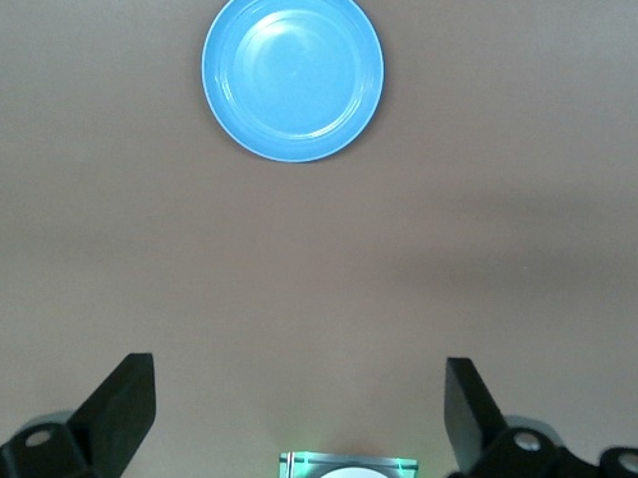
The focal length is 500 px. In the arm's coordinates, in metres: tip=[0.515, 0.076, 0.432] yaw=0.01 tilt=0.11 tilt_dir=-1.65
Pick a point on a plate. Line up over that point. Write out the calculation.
Plate: at (292, 53)
Going straight down, the gripper lands at: (327, 156)
Gap right in the picture ≈ -0.038 m
Gap up in the picture ≈ 0.118 m
Picture right, in the arm's axes = (cos(yaw), sin(yaw)) = (cos(0.01), sin(0.01)) = (1.000, 0.010)
Picture up, in the arm's axes = (-sin(yaw), cos(yaw)) = (-0.010, 1.000)
Move = gap right × picture right + gap up × picture up = -0.038 × (1.000, 0.010) + 0.118 × (-0.010, 1.000) = (-0.039, 0.118) m
Target = tip + move = (0.515, 0.076) + (-0.039, 0.118) = (0.476, 0.194) m
Length of the move = √((-0.039)² + 0.118²) = 0.124 m
Lined up before moving (within 0.02 m)? 0.124 ≥ 0.02, so no
